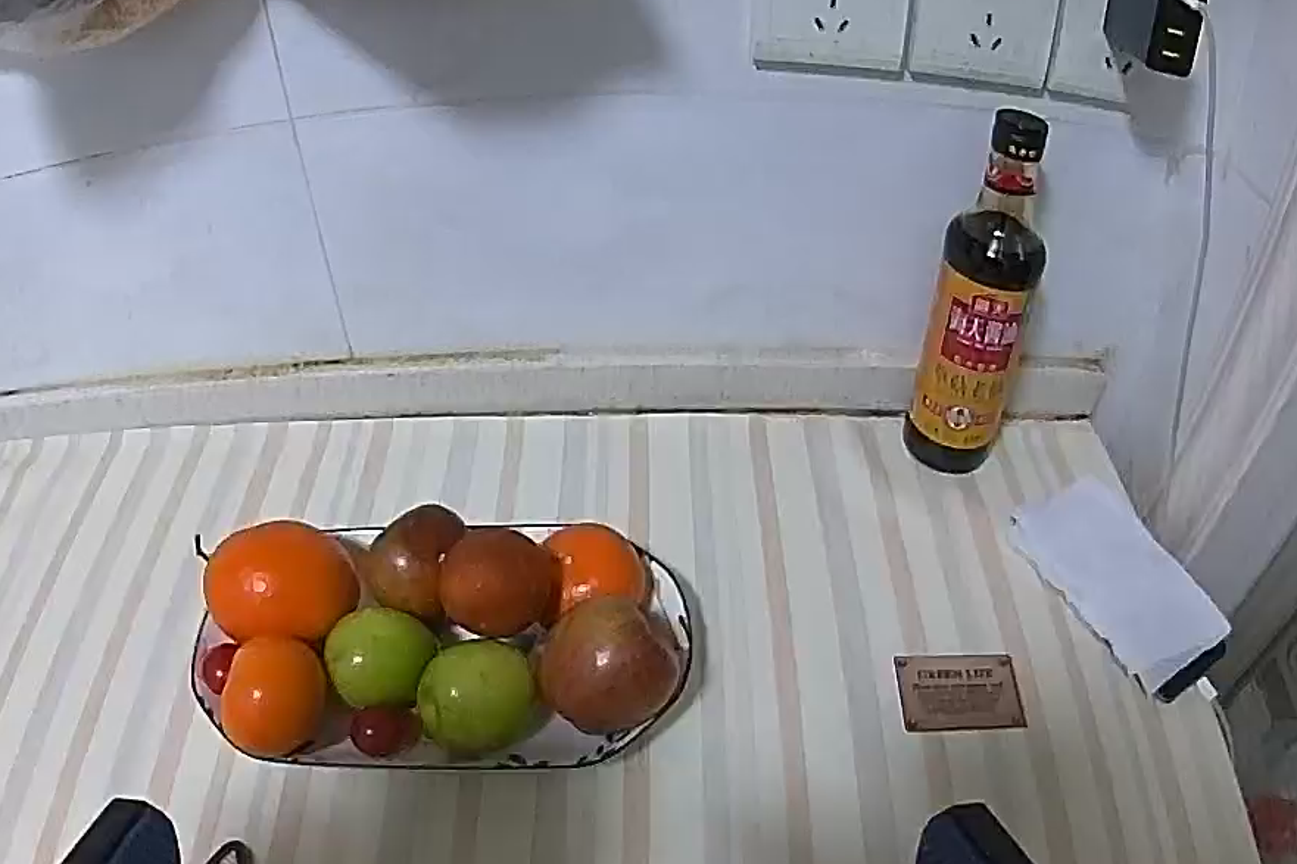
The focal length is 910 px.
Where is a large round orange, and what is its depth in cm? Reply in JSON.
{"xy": [276, 577], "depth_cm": 45.8}
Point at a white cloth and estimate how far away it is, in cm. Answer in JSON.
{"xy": [1085, 543], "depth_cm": 50.4}
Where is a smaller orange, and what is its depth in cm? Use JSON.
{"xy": [595, 557], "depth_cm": 47.1}
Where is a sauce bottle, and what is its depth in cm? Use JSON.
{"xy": [988, 278], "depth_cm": 45.7}
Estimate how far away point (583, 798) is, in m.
0.45
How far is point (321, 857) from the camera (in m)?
0.43
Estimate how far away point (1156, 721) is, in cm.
43.6
